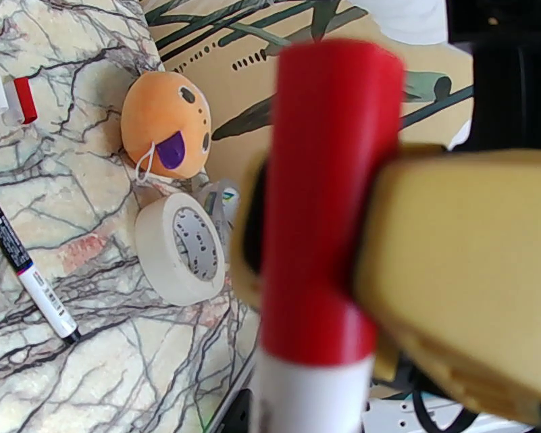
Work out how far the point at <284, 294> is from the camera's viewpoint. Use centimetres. 5 cm
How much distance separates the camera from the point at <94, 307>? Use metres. 0.34 m
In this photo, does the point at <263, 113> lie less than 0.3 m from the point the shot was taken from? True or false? False
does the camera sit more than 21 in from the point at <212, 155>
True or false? True
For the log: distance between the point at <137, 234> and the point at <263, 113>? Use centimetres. 31 cm
